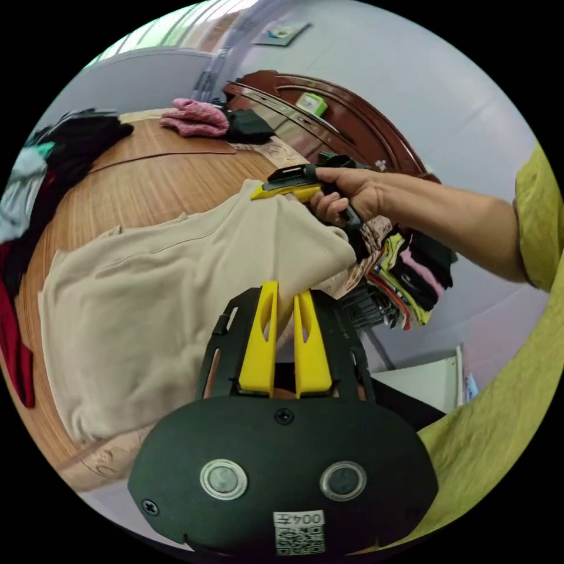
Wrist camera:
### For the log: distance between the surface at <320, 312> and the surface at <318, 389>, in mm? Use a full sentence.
Taking depth into account, the surface at <320, 312> and the surface at <318, 389> are 45 millimeters apart.

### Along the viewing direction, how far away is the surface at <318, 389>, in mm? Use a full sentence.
Seen from the camera, the surface at <318, 389> lies at a depth of 60 millimeters.

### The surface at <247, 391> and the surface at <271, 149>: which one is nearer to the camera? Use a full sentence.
Of the surface at <247, 391> and the surface at <271, 149>, the shallower in depth is the surface at <247, 391>.

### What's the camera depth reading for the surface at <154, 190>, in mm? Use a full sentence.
The camera sees the surface at <154, 190> at a depth of 386 millimeters.

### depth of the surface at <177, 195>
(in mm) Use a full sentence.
Along the camera's viewing axis, the surface at <177, 195> is 428 millimeters out.

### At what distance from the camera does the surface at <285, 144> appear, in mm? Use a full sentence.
The camera is separated from the surface at <285, 144> by 873 millimeters.

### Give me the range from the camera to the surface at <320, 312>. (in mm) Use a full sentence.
From the lens, the surface at <320, 312> is about 96 millimeters away.

